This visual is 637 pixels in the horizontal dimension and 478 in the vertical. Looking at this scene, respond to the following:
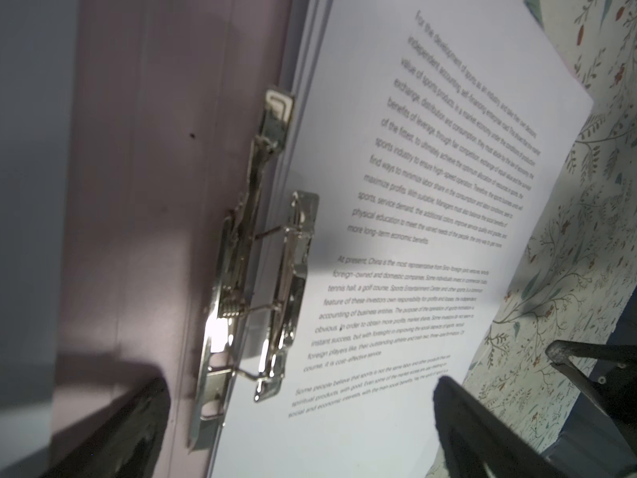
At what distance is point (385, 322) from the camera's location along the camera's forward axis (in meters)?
0.149

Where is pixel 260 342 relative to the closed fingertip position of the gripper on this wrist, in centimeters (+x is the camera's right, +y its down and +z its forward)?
(-1.6, -1.2, 1.3)

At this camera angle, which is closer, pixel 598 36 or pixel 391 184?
pixel 391 184

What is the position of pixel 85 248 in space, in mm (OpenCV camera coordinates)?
(-63, 2, 69)

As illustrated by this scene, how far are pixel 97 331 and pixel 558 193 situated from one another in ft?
1.009

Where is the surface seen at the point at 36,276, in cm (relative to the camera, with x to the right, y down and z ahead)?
(-7.3, 0.9, 6.4)

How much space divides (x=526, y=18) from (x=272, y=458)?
0.782 feet

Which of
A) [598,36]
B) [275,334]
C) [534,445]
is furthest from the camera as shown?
[534,445]

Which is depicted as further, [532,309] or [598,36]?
[532,309]

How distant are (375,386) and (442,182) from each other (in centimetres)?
11.5

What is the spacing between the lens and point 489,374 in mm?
273

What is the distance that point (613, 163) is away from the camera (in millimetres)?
274

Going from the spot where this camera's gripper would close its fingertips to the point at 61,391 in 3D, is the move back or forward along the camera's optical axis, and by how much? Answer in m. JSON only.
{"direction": "back", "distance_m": 0.018}

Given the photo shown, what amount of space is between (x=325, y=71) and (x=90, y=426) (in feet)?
0.433

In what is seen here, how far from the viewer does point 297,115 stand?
0.084m

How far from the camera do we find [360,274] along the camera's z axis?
125 millimetres

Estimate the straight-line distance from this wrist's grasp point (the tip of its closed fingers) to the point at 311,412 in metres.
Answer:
0.055

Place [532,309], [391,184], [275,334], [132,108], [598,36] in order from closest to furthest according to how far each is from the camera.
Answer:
[132,108]
[275,334]
[391,184]
[598,36]
[532,309]

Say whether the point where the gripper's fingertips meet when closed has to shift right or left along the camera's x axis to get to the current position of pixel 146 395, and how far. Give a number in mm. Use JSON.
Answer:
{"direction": "left", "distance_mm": 46}

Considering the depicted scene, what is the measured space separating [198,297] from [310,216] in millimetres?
47

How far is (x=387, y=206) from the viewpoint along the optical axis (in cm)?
12.0

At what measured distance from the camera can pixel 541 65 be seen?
157mm

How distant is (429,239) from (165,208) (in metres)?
0.125

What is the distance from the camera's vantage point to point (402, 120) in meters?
0.109

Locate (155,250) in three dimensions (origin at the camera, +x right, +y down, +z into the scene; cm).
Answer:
(-5.0, 0.3, 7.8)

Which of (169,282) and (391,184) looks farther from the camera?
(391,184)

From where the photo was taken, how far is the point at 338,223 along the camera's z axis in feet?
0.350
